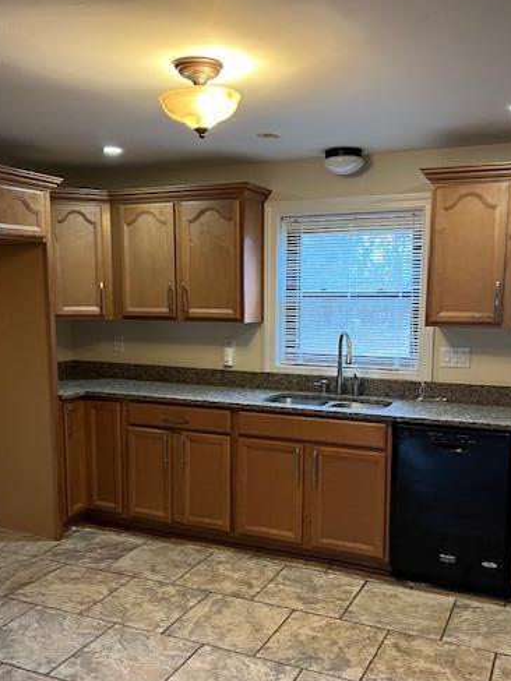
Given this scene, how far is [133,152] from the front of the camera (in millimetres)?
4128

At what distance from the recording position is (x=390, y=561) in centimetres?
352

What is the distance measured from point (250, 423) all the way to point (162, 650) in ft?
4.51

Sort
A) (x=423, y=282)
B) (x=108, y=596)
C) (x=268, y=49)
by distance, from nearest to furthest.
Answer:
(x=268, y=49) < (x=108, y=596) < (x=423, y=282)

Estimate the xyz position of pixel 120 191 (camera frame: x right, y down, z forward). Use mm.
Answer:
(-862, -946, 4341)

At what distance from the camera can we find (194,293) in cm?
421

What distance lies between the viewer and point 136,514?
4.18 m

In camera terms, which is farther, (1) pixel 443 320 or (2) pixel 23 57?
(1) pixel 443 320

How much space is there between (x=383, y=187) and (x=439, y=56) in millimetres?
1583

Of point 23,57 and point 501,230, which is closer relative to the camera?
point 23,57

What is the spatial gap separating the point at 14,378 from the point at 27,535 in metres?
0.99

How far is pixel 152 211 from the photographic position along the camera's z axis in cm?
427

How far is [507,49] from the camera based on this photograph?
236 cm

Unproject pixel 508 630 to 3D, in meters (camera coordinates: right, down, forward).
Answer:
(1.16, 1.33, 2.98)

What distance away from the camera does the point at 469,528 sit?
10.8ft

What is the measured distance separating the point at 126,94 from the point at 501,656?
9.43 ft

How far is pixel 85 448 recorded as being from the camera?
14.0 ft

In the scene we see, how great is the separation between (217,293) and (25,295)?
3.72 ft

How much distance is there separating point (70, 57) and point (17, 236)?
1436 mm

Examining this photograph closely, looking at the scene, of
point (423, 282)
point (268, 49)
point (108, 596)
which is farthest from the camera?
point (423, 282)

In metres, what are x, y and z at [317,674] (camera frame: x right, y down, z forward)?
(0.25, 1.35, 2.62)

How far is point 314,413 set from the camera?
3620 millimetres

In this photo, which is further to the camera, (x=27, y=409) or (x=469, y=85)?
(x=27, y=409)
